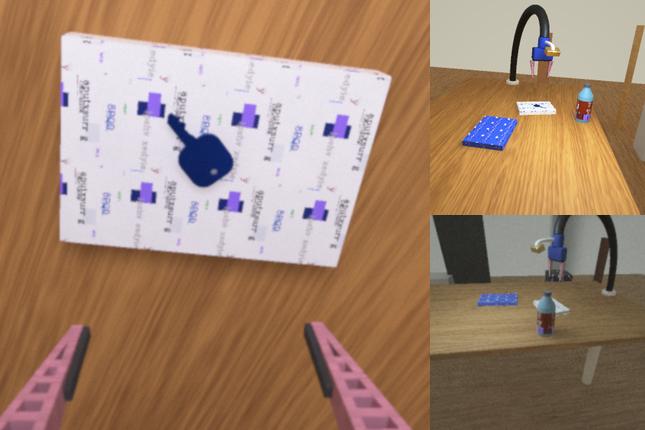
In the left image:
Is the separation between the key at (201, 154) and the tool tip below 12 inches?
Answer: yes
